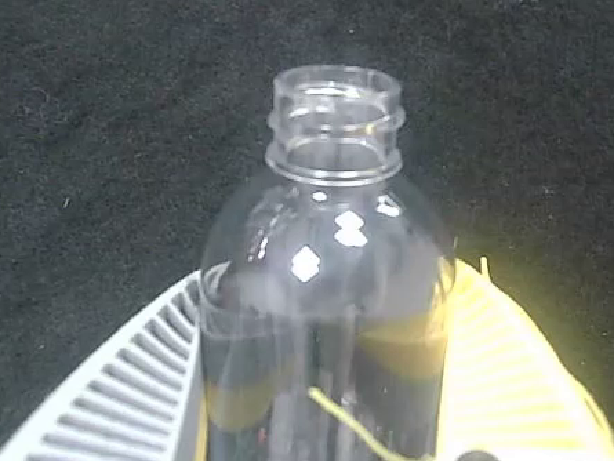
**Question:** Quick one: depth of the point at <29, 457>? Give it in centimeters.
**Answer:** 8.5

**Question:** What's the depth to the point at <246, 33>? Give it in centimeters.
**Answer:** 22.8

**Question:** Tell me the distance from the viewpoint to the point at <124, 133>. Give it in centimeters.
**Answer:** 21.0

**Question:** So how far is the point at <501, 326> from the point at <246, 33>? Give it in centimeters.
**Answer:** 15.8

**Question:** Say the depth of the point at <32, 13>. Give it in centimeters.
**Answer:** 22.1

**Question:** Guess how far the point at <273, 24> is from the lens. Give it in centimeters.
**Answer:** 23.1

**Question:** What's the z-distance of the point at <501, 326> from the camera? Give it in centimeters.
**Answer:** 11.0

